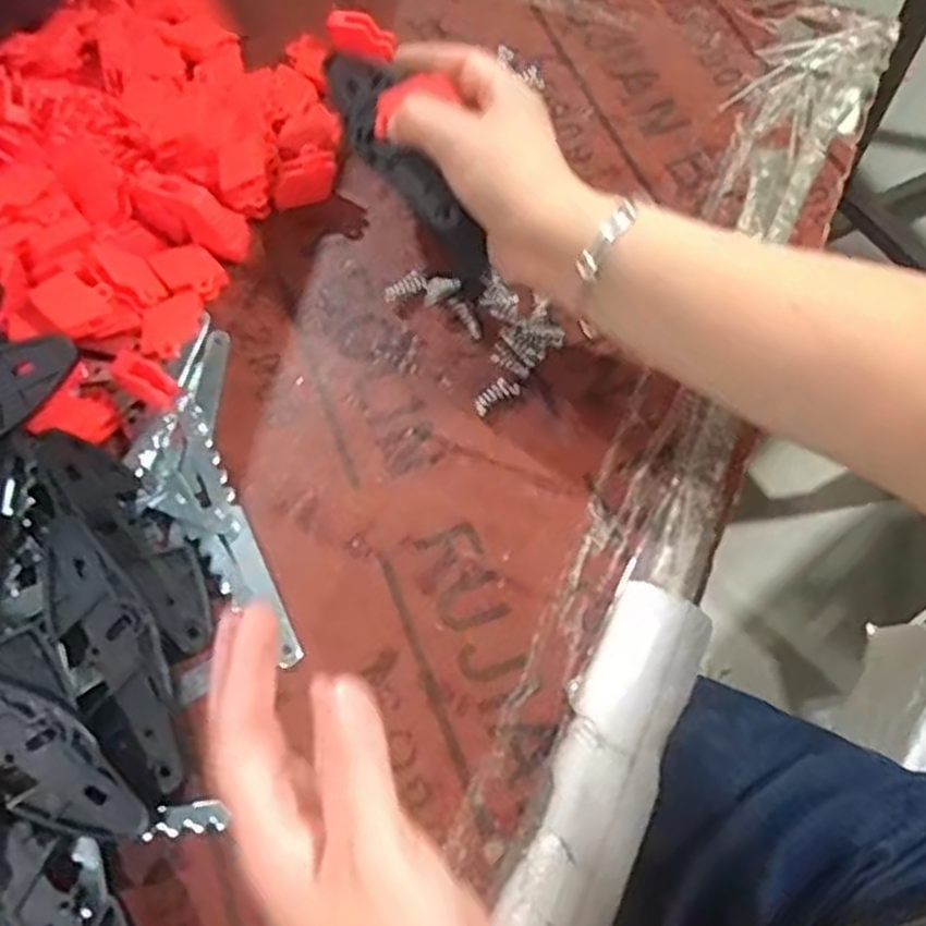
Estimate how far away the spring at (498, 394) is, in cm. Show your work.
Endpoints: (475, 411), (521, 383)
Actual size ≈ 2.8 cm
Size in the image = √((521 - 475)² + (411 - 383)²) = 54 px
Focal length ≈ 860 px
Depth = focal length × actual size / size in the image = 860 × 2.8 / 54 = 44.6 cm
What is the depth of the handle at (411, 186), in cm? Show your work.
Endpoints: (344, 52), (474, 297)
Actual size ≈ 13.7 cm
Size in the image = √((474 - 344)² + (297 - 52)²) = 277 px
Depth = focal length × actual size / size in the image = 860 × 13.7 / 277 = 42.5 cm
